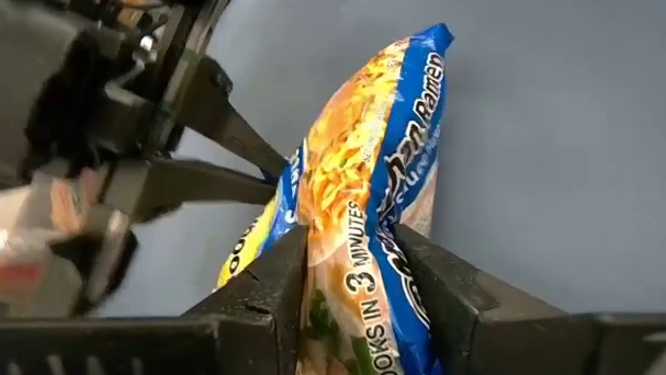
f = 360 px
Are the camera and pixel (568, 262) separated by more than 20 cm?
No
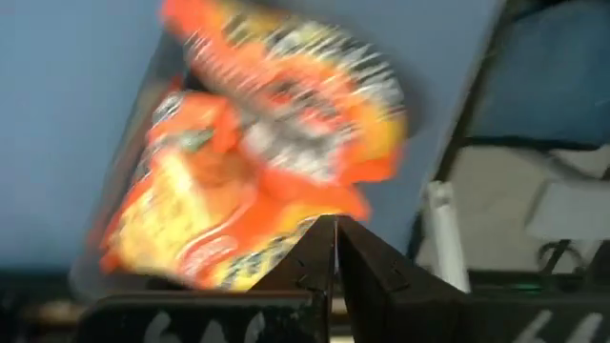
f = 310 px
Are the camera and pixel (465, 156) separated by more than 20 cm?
Yes
